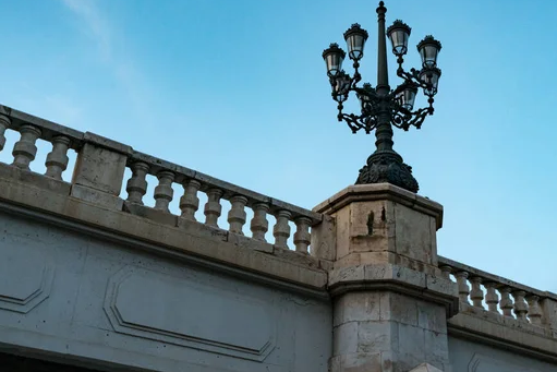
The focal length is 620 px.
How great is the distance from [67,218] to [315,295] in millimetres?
2917

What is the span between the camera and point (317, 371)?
22.9 ft

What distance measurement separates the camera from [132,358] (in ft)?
19.3

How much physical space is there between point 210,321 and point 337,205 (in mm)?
2290

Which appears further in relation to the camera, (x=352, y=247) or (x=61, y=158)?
(x=352, y=247)

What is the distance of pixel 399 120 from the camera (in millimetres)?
9554

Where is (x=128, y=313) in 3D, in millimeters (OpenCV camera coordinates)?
(-1440, 1222, 6022)

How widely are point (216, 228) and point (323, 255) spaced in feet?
4.88

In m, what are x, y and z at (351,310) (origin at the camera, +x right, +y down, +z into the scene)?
(0.83, 1.41, 7.09)

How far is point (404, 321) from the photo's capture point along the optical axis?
700cm

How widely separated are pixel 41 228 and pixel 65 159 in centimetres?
78

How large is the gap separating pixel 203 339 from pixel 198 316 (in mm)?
232

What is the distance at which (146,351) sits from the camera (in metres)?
6.00

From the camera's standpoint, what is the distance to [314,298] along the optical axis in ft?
23.9

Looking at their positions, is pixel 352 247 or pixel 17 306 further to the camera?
pixel 352 247

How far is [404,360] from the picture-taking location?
6798mm

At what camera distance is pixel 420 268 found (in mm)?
7377

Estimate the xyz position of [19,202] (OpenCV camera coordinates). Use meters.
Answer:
(-2.34, 0.15, 5.68)

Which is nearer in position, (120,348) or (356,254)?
(120,348)

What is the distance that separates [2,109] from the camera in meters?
6.07

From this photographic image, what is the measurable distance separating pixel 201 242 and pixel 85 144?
1.55m
